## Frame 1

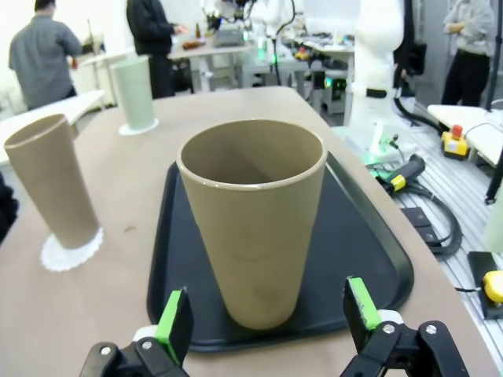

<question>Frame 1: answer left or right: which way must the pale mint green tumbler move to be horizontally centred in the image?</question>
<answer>Right.</answer>
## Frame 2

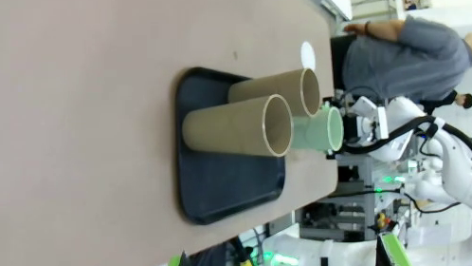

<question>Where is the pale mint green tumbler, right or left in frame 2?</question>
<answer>Right.</answer>
